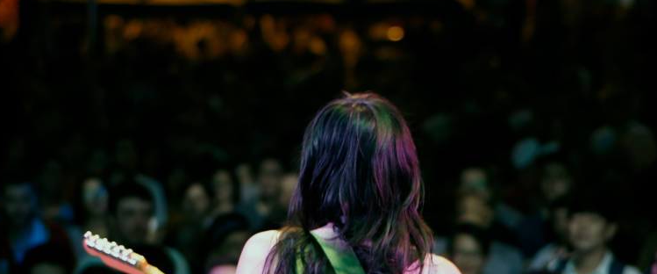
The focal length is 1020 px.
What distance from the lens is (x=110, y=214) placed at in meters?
6.40

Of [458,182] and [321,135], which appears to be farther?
[458,182]

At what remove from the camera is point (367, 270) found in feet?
7.07

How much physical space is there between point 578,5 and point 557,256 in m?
15.0

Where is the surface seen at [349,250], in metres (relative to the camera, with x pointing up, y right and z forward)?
(-0.24, 0.04, 2.16)

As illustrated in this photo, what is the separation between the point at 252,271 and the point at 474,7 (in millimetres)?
14757

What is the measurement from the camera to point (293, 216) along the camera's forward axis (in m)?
2.22

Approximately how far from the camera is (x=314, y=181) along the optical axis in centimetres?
218

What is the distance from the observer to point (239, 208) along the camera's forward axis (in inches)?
285

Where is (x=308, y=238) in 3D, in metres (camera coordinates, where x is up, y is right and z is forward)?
(-0.22, -0.04, 2.18)

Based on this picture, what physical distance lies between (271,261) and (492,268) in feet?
12.7

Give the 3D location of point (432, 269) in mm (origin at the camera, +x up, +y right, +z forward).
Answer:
(-285, 226, 2196)

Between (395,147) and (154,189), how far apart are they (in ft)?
18.0

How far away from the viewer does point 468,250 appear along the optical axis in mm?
5654

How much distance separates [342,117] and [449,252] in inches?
151

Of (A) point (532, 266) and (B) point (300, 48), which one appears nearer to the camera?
(A) point (532, 266)

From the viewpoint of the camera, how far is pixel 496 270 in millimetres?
5836

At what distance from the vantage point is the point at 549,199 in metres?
7.12

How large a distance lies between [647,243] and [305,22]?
1203cm

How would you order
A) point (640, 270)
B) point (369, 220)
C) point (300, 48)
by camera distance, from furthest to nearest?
point (300, 48)
point (640, 270)
point (369, 220)

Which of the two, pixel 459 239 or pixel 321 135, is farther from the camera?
pixel 459 239

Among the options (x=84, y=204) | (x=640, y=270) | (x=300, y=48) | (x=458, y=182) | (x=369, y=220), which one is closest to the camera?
(x=369, y=220)

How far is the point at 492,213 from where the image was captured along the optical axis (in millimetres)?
6963
